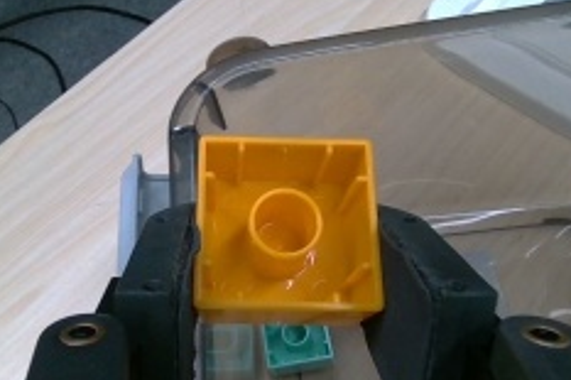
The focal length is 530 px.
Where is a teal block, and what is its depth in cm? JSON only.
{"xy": [297, 344], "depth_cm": 25.8}
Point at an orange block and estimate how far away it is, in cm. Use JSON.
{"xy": [256, 261], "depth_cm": 9.6}
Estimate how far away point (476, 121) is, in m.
0.248
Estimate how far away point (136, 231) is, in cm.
18.8
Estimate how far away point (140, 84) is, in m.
0.387
